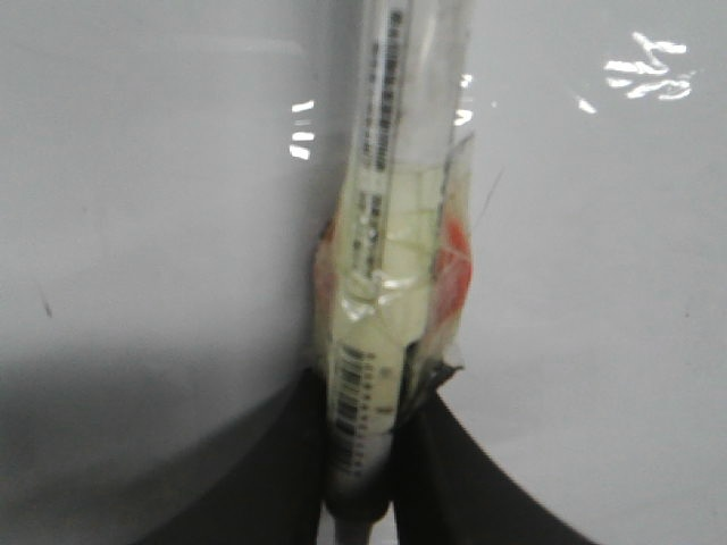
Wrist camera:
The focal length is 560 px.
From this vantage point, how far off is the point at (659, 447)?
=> 14.5 centimetres
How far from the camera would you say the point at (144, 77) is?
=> 9.6 centimetres
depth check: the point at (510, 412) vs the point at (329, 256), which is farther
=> the point at (510, 412)
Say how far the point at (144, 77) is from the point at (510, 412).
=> 10.4 centimetres
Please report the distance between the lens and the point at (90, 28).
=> 9.2 centimetres
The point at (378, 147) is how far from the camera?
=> 7.7 centimetres
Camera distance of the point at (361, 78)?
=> 7.7 centimetres
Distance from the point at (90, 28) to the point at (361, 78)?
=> 4.8 centimetres
